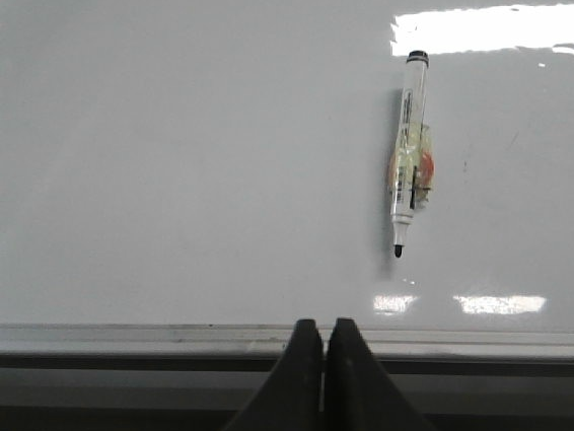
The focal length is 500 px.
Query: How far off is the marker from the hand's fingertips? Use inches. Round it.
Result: 9
